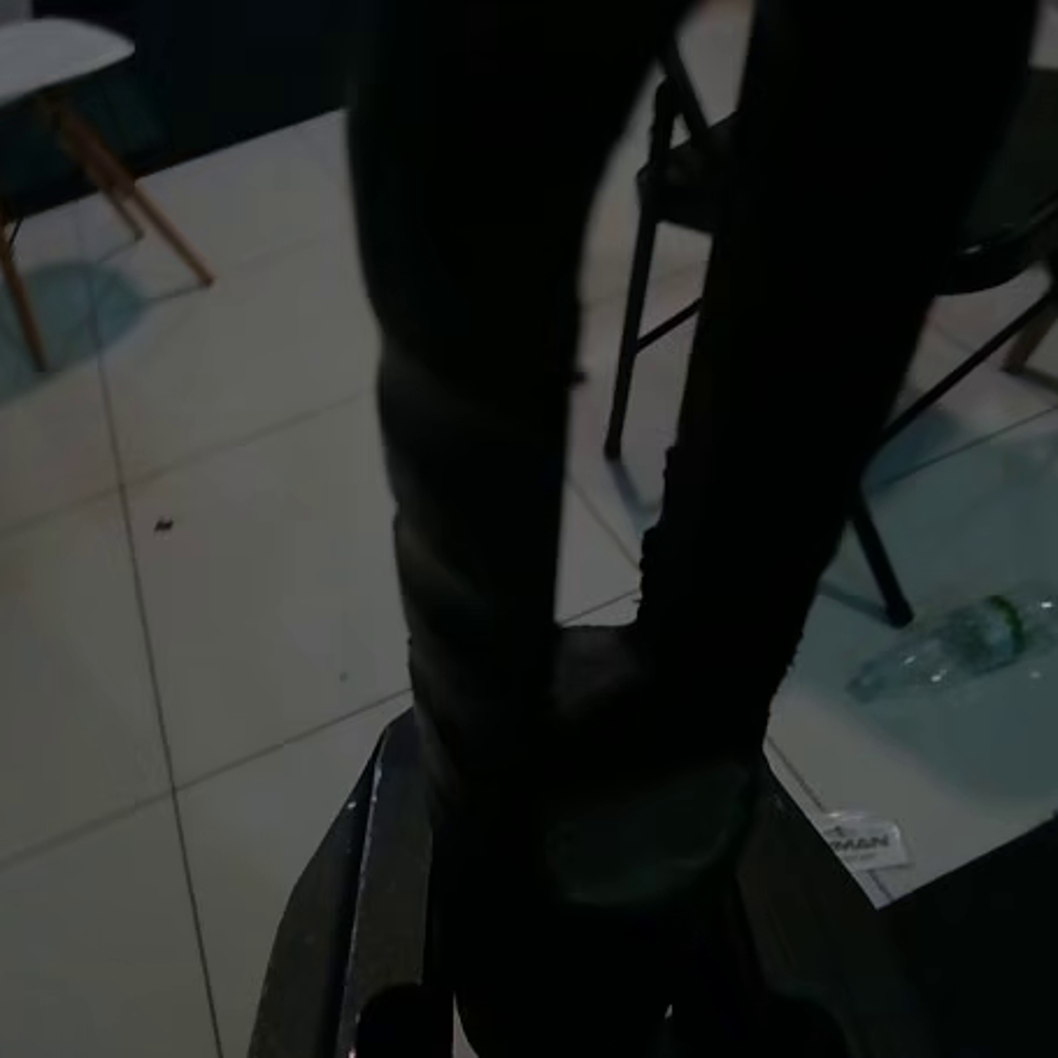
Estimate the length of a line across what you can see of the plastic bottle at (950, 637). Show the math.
Real span ≈ 7.2 cm
Edge pixels: (942, 612), (966, 680)
Span in the image = √((966 - 942)² + (680 - 612)²) = 72 px
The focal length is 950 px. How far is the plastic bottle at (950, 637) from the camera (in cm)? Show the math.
Depth = focal length · real span / span in the image = 950 · 7.2 / 72 = 95.0 cm
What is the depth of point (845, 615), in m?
0.94
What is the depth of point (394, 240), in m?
0.05
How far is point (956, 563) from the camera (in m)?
0.95
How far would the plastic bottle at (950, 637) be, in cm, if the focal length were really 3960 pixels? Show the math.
Depth = focal length · real span / span in the image = 3960 · 7.2 / 72 = 396.0 cm
